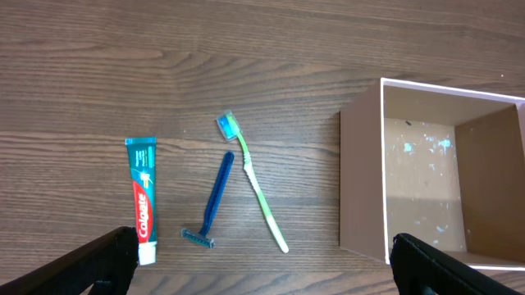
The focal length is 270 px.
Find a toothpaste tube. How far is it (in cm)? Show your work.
Pixel: (141, 146)
Edge pixels: (141, 138), (142, 265)
Size in pixels = sqrt((142 - 141)^2 + (265 - 138)^2) = 127 px
Real size ≈ 14.4 cm
Distance = focal length * real size / size in pixels = 270 * 14.4 / 127 = 30.6 cm
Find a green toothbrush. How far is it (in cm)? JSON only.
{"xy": [226, 121], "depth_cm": 33.8}
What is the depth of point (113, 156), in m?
0.320
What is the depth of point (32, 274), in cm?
6.0
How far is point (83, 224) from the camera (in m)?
0.299
